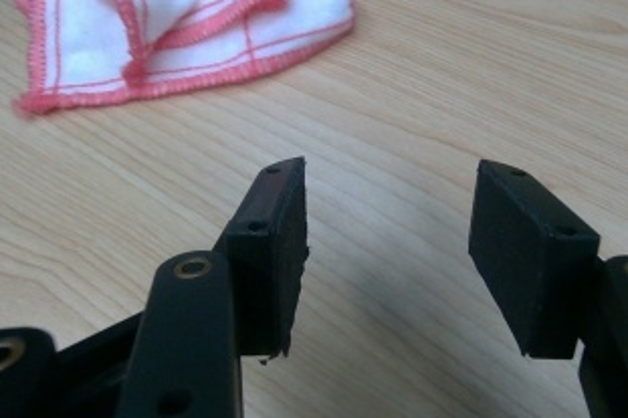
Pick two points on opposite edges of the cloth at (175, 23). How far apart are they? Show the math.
Real size ≈ 13.4 cm
Edge pixels: (29, 23), (352, 23)
Size in pixels = 352 - 29 = 323 px
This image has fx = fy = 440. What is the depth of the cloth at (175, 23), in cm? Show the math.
Distance from the camera = focal length · real size / size in pixels = 440 · 13.4 / 323 = 18.3 cm
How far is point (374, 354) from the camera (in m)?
0.127
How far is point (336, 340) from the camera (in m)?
0.129
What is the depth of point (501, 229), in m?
0.088
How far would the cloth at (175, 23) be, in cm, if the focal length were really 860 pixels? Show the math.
Distance from the camera = focal length · real size / size in pixels = 860 · 13.4 / 323 = 35.7 cm
